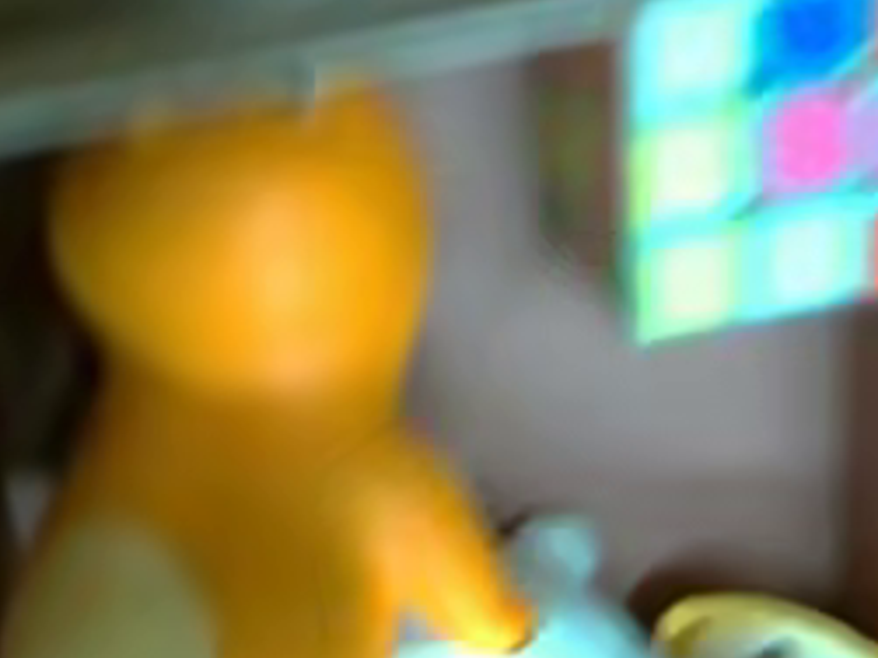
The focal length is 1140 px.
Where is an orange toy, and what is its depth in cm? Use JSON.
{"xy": [264, 519], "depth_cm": 17.2}
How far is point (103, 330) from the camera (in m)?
0.180
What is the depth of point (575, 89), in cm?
19.9
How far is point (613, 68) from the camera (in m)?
0.174
